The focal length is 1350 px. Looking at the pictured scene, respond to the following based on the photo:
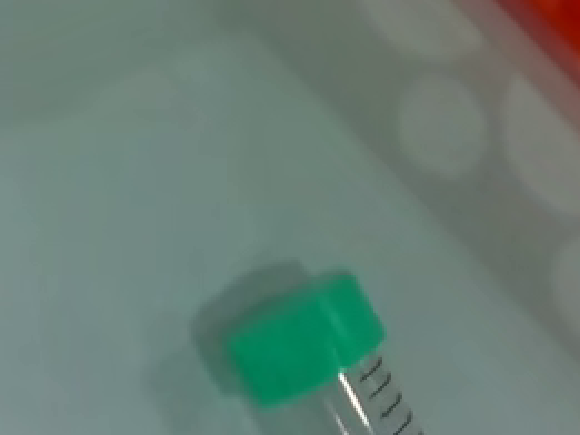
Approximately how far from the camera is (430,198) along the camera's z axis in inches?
8.43

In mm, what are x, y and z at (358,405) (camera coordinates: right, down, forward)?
(10, 26, 191)

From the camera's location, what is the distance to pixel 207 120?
20.2cm

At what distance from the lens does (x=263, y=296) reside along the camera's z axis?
7.91 inches

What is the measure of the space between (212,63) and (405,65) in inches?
1.30

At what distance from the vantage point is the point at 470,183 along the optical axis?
21.7 centimetres

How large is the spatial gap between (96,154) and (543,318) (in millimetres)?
76

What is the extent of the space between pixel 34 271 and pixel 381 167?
5.7 centimetres

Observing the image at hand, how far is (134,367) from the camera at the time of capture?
7.55 inches

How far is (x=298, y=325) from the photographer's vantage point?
0.604 feet

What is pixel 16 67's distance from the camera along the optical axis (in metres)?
0.19

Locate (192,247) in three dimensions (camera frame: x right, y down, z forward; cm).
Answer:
(-1.4, 0.4, 19.8)

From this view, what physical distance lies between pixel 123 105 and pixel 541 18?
0.07 metres

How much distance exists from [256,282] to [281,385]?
0.067 ft

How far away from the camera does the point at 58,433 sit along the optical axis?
0.612 feet

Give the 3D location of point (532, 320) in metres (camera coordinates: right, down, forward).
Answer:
(0.038, 0.016, 0.218)

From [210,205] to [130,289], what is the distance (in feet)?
0.06

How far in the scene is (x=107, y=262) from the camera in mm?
193
